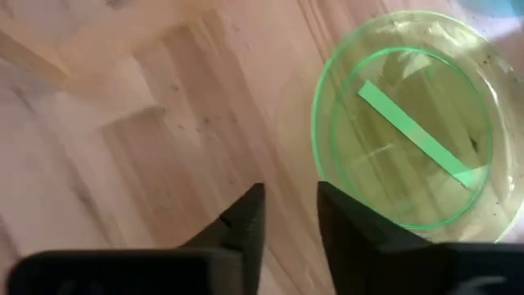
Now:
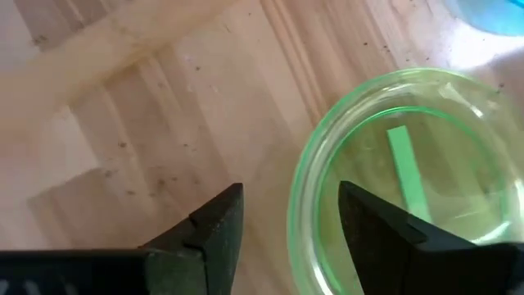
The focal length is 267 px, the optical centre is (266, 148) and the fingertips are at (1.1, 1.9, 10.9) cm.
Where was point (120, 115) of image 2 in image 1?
[174, 64]
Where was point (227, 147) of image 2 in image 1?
[256, 85]
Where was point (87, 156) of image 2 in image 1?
[146, 95]
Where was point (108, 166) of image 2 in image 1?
[163, 105]
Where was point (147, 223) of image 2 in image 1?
[195, 152]
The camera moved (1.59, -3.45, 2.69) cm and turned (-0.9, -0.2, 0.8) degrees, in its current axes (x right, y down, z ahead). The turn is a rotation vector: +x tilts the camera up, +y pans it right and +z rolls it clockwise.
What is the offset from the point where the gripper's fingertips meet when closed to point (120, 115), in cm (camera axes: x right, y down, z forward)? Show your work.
Same point in image 1: (174, 64)
Lens distortion: small
Without the rotation = (174, 64) rotated by (0.9, 0.2, -0.8) degrees = (173, 61)
Disparity in y = 61 − 115 = -54 px
Pixels from centre = 61 − 148 = -87 px
Depth = (focal length × move down − pixels from centre × move ahead) ÷ disparity = (267 × (-3.45) − (-87) × 2.69) ÷ (-54) = (-921.15 − (-234.03)) ÷ (-54) = -687.12 ÷ (-54) = 12.7 cm
Right of the camera = (x − centre x) × depth ÷ focal length = (120 − 266) × 12.7 ÷ 267 = -6.9 cm
Down from the camera = (y − centre y) × depth ÷ focal length = (115 − 148) × 12.7 ÷ 267 = -1.6 cm
From the fingertips = (right, down, depth) − fingertips = (-6.9, -1.6, 12.7) − (1.1, 1.9, 10.9) = (-8.0, -3.5, 1.8) cm
Is that point where the fingertips would close? no
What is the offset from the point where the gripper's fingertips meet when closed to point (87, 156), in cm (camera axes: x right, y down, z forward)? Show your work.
Same point in image 1: (146, 95)
Lens distortion: small
Without the rotation = (146, 95) rotated by (0.9, 0.2, -0.8) degrees = (146, 92)
Disparity in y = 92 − 156 = -64 px
Pixels from centre = 92 − 148 = -56 px
Depth = (focal length × move down − pixels from centre × move ahead) ÷ disparity = (267 × (-3.45) − (-56) × 2.69) ÷ (-64) = (-921.15 − (-150.64)) ÷ (-64) = -770.51 ÷ (-64) = 12.0 cm
Right of the camera ≈ -8.2 cm
Down from the camera ≈ 0.4 cm
From the fingertips = (right, down, depth) − fingertips = (-8.2, 0.4, 12.0) − (1.1, 1.9, 10.9) = (-9.3, -1.5, 1.1) cm
Is that point where the fingertips would close? no
